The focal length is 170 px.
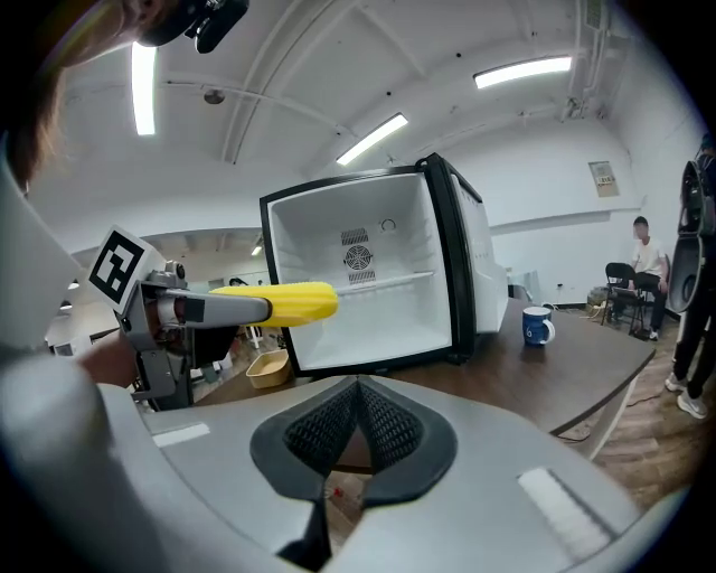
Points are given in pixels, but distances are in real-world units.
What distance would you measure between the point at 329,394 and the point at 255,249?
561.4 cm

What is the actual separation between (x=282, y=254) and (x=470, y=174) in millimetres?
3580

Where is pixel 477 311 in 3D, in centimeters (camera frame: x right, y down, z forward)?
(27.0, 5.6, 33.6)

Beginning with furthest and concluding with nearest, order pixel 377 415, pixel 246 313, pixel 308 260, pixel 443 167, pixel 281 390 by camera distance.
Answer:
pixel 308 260 → pixel 281 390 → pixel 443 167 → pixel 246 313 → pixel 377 415

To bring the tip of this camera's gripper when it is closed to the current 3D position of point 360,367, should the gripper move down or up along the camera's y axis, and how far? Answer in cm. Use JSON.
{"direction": "down", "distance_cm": 13.9}

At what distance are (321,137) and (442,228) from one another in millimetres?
3113

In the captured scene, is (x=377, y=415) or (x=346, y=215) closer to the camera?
(x=377, y=415)

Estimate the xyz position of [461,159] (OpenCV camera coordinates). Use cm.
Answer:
(192.0, -238.3, 241.5)

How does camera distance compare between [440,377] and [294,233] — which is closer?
[440,377]

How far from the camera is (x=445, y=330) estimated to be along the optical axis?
384 millimetres

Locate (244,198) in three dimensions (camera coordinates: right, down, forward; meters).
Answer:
(-1.982, -1.542, 2.416)

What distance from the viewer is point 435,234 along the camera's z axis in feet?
1.18

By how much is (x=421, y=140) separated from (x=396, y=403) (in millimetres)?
3729

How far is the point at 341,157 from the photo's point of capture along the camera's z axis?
2267 millimetres

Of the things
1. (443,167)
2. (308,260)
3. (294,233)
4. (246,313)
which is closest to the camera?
(246,313)

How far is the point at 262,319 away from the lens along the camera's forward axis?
0.487ft

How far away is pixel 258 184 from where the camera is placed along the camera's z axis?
2.56 meters

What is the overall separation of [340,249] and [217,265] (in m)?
5.13

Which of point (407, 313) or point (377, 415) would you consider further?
point (407, 313)

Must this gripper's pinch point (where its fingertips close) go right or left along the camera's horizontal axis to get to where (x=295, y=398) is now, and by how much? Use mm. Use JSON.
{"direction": "left", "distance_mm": 27}

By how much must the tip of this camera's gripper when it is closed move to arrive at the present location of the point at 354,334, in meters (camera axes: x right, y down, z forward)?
(-0.009, 0.117, 0.493)

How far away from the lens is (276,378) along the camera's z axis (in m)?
0.41

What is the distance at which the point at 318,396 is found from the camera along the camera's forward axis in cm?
8.2

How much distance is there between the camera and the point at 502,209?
7.232 ft

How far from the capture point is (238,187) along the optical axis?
2.32m

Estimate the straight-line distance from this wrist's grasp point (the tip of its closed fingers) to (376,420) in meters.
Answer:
0.04

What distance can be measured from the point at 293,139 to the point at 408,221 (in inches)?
118.79
